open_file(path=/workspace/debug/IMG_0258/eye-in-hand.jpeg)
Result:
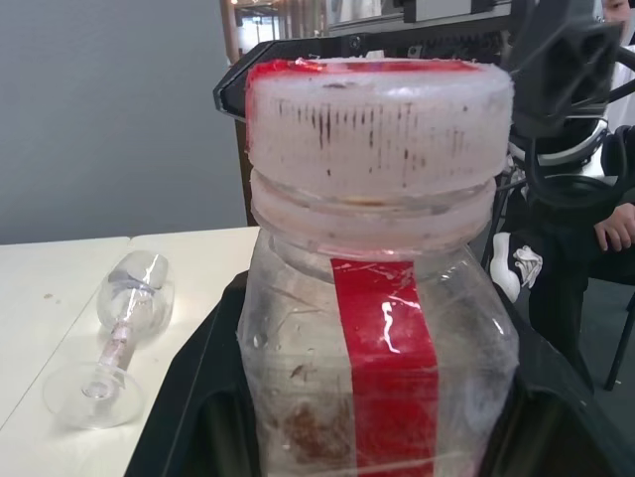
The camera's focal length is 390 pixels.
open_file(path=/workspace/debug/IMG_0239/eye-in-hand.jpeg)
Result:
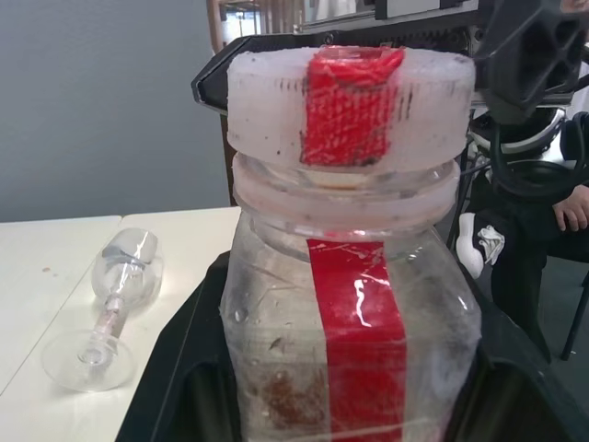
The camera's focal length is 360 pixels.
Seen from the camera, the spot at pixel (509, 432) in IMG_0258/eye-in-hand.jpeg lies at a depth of 6.2 centimetres.
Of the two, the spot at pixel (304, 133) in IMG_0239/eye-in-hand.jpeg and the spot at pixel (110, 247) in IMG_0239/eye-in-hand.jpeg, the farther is the spot at pixel (110, 247) in IMG_0239/eye-in-hand.jpeg.
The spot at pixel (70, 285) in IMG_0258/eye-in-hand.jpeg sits 47.7 centimetres from the camera.
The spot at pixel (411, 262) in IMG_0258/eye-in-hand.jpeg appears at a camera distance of 6.1 centimetres.
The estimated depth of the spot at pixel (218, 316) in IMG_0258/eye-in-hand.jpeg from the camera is 7.0 centimetres.
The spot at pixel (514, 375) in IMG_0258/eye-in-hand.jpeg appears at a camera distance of 6.0 centimetres.
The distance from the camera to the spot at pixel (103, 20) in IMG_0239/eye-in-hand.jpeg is 55.5 centimetres.
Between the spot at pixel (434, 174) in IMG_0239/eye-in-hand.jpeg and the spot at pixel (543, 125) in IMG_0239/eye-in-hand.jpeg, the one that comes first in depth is the spot at pixel (434, 174) in IMG_0239/eye-in-hand.jpeg.
